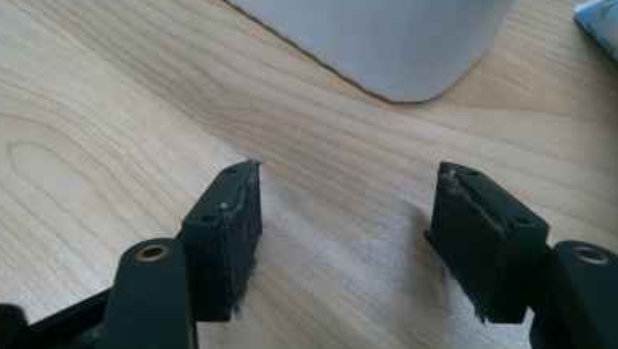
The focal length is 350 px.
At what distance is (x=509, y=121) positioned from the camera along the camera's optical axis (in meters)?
0.13

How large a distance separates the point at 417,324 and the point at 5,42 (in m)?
0.20

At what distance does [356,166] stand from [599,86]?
4.15 inches

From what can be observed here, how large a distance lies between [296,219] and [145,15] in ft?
0.40

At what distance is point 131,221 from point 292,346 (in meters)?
0.06

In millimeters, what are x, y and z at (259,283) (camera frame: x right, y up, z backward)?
(-14, -31, -100)

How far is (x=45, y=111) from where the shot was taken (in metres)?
0.13

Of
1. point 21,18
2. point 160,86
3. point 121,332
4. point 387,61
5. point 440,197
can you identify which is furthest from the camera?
point 21,18

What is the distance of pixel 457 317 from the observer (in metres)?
0.09

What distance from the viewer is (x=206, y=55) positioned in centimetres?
14.7

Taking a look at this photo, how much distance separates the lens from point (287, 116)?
129mm

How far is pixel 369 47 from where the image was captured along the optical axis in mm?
114

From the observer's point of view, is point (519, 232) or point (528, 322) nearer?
point (519, 232)

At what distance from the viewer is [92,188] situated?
0.12m

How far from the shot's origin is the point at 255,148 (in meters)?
0.12

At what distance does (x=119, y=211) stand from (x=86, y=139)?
0.03 m

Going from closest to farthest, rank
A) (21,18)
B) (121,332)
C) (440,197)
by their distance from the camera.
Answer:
1. (121,332)
2. (440,197)
3. (21,18)

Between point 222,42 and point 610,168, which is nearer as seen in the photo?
point 610,168

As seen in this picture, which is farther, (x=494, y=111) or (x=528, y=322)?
(x=494, y=111)

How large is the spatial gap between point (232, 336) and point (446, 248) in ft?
0.20

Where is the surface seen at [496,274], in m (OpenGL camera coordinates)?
(0.038, -0.020, -0.069)

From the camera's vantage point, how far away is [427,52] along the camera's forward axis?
10.6cm

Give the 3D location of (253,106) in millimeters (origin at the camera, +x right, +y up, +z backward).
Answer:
(-21, 25, -132)
